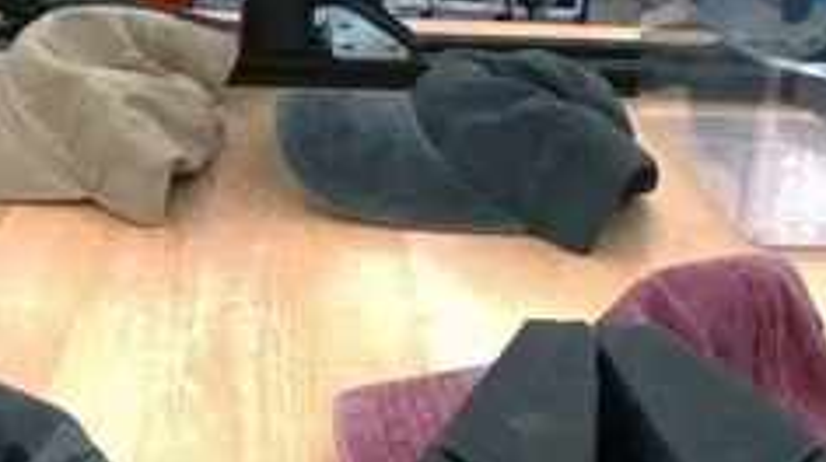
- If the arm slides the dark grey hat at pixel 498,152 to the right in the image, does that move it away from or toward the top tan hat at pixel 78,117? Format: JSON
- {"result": "away from"}
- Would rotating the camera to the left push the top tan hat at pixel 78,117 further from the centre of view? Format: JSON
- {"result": "no"}
